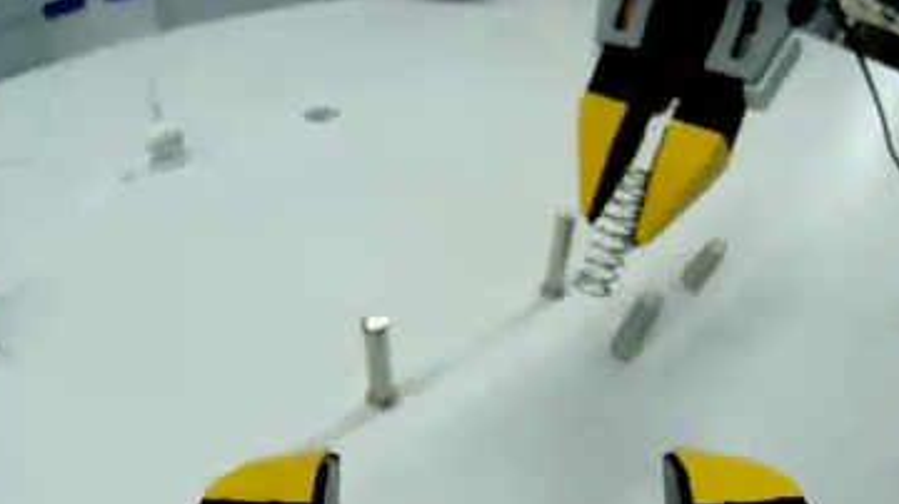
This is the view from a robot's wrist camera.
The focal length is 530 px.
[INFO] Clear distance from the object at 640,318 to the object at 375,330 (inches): 5 inches
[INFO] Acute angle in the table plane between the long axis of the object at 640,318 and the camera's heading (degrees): 36°
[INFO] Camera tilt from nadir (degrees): 52°
